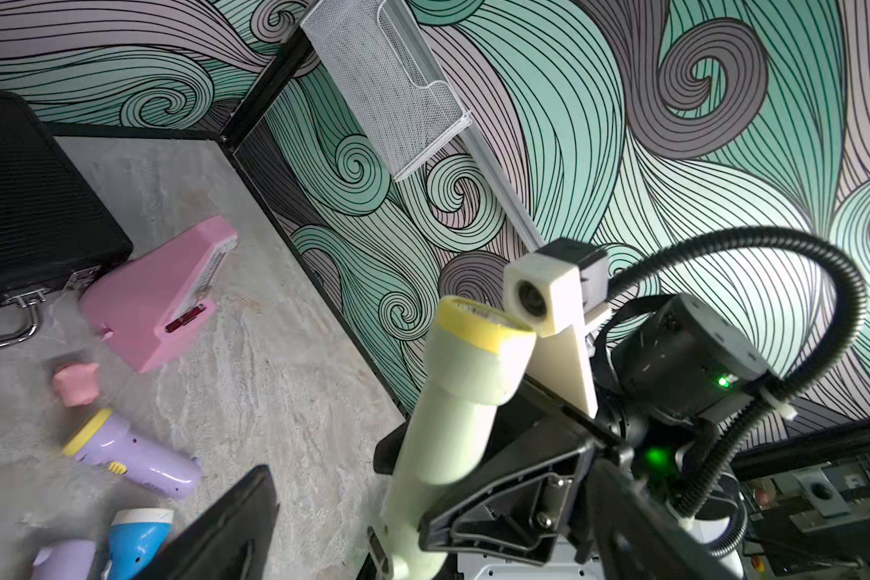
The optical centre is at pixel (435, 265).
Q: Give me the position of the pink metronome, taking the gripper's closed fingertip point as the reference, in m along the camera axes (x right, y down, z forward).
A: (-0.305, -0.019, 0.281)
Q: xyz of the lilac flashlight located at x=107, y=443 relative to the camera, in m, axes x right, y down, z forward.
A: (-0.318, 0.154, 0.341)
